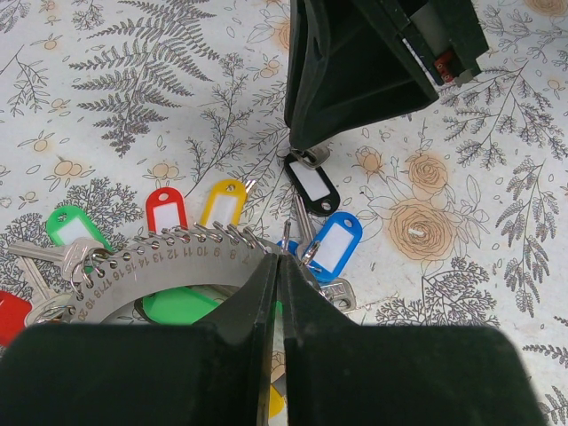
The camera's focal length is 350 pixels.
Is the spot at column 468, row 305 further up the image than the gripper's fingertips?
no
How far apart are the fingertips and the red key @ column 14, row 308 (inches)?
5.6 inches
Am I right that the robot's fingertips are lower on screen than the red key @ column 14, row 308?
no
